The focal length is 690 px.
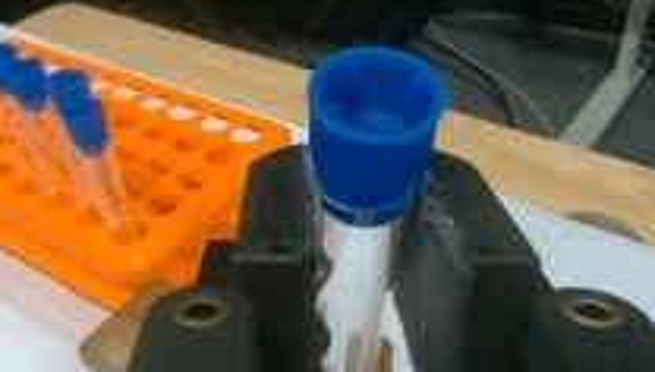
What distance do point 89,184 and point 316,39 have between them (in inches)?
58.56

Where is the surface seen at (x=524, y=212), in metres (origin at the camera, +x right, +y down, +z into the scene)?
(0.106, 0.014, 0.379)

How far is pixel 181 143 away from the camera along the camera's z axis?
1.181ft

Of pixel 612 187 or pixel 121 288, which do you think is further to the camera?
pixel 612 187

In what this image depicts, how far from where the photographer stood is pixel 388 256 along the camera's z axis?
8.9 centimetres

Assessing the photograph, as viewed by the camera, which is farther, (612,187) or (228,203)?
(612,187)

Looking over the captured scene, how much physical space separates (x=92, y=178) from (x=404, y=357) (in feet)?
0.503

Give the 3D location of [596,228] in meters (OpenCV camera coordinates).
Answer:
(0.153, 0.024, 0.400)

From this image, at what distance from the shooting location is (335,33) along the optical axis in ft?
5.563

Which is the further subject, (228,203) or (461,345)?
(228,203)

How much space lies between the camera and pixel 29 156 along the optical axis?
323 mm

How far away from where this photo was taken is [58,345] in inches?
12.29

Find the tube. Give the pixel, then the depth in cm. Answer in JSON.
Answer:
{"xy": [373, 146], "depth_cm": 6.9}

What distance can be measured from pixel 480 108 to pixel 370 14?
0.349m

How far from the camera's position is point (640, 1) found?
1.545 meters

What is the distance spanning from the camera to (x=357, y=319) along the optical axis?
3.74 inches

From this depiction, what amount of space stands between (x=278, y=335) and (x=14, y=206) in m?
0.282

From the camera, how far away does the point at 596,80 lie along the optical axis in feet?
5.701
